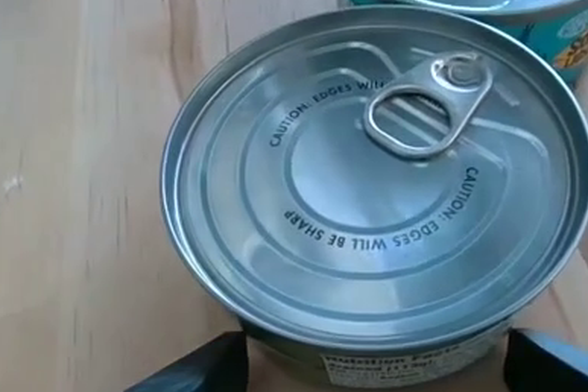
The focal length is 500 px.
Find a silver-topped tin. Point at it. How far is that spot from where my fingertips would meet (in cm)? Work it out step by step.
Where the fingertips would meet: at (387, 351), depth ≈ 10.9 cm
Silver-topped tin: at (376, 249), depth ≈ 8.4 cm
Ahead = object depth - fingertip depth = 8.4 - 10.9 = -2.5 cm
Right of the fingertips ≈ -0.4 cm
Down from the fingertips ≈ -2.1 cm
Total distance = sqrt(ahead^2 + right^2 + down^2) = sqrt((-2.5)^2 + (-0.4)^2 + (-2.1)^2) = 3.3 cm
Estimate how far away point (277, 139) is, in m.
0.094
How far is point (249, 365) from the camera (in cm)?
9.9
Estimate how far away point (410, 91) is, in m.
0.096
